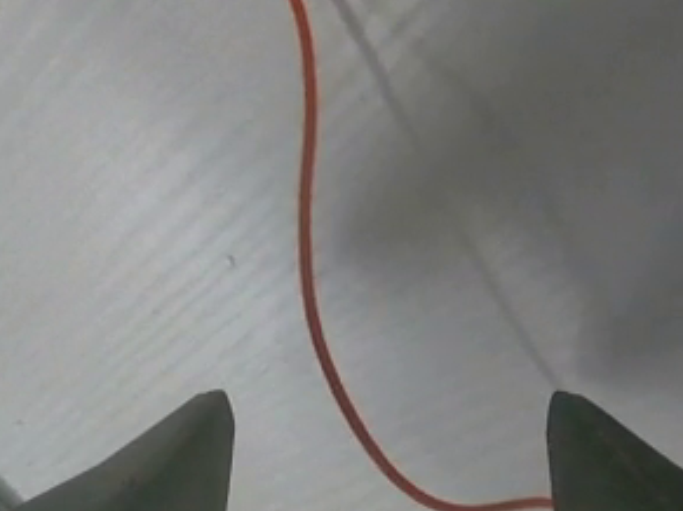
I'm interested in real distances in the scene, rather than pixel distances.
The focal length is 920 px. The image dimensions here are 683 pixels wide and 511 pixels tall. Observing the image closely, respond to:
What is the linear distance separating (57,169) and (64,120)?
0.034 feet

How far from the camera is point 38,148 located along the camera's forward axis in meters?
0.173

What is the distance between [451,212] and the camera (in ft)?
0.491

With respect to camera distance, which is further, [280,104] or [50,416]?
[50,416]

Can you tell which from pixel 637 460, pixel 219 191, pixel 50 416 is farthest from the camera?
pixel 50 416

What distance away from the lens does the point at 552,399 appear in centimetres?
15.0

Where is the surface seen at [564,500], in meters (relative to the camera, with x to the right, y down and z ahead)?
(0.033, 0.037, 0.132)

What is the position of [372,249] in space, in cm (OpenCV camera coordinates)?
(0.5, -0.1, 15.8)

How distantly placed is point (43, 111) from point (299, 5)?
5.5 centimetres

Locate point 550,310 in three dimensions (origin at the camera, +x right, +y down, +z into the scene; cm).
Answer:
(3.5, 0.9, 15.2)

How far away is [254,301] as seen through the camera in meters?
0.172

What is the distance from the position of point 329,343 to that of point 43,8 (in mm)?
76

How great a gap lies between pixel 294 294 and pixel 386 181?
0.100ft

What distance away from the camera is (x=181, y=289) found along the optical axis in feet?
0.581

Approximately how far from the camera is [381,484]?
18.3cm

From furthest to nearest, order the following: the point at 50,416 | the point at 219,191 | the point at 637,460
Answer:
the point at 50,416 > the point at 219,191 > the point at 637,460

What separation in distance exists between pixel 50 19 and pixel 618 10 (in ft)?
0.304

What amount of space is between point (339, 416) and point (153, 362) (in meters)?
0.041

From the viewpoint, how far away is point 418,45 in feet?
0.455

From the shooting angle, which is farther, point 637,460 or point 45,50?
point 45,50

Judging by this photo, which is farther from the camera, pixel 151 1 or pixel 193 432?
pixel 151 1

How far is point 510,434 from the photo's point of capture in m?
0.166

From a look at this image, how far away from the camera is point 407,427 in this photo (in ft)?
0.571
